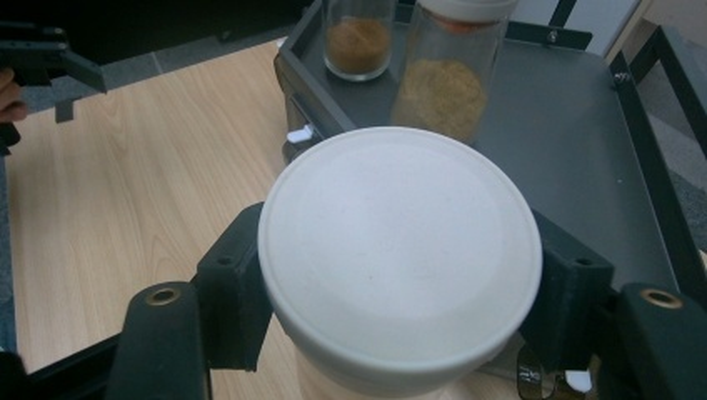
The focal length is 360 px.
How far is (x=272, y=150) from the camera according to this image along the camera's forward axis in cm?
48.0

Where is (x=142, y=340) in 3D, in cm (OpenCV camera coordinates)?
(-3.3, 2.2, 5.6)

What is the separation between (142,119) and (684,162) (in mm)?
1767

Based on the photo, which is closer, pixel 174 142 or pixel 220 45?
pixel 174 142

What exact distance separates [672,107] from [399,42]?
1.762 metres

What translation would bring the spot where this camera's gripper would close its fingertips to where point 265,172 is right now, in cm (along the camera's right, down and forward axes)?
(-11.8, -4.5, 34.5)

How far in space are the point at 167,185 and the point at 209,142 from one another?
8.2cm

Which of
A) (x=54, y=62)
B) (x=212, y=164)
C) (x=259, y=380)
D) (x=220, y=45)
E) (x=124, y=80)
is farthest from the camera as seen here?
(x=220, y=45)

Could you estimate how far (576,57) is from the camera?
1.264ft

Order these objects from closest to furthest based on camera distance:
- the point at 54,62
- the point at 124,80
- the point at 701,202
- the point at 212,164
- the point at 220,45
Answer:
the point at 54,62, the point at 212,164, the point at 701,202, the point at 124,80, the point at 220,45

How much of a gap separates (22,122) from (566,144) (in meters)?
0.685

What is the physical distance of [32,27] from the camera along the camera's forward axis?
0.372 metres

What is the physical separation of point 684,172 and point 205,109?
1.648 meters

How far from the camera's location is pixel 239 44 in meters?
1.648

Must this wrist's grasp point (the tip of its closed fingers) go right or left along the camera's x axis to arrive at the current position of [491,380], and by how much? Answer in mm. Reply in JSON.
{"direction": "right", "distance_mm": 113}

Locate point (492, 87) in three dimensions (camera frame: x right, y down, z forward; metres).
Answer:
(0.139, -0.113, 0.356)

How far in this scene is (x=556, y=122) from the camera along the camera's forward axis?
0.327 meters

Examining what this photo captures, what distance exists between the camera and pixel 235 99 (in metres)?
0.542

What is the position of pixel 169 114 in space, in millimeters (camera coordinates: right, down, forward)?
(-265, -128, 524)

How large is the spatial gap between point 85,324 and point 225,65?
0.426 meters

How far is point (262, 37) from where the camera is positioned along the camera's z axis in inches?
66.23

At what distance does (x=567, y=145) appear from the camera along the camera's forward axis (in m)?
0.312

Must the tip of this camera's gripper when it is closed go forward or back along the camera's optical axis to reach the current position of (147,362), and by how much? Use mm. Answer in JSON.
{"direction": "back", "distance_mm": 60}

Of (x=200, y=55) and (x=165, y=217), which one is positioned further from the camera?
(x=200, y=55)

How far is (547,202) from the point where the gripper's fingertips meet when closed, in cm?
21.7

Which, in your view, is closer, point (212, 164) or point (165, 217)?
point (165, 217)

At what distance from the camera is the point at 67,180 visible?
1.473 feet
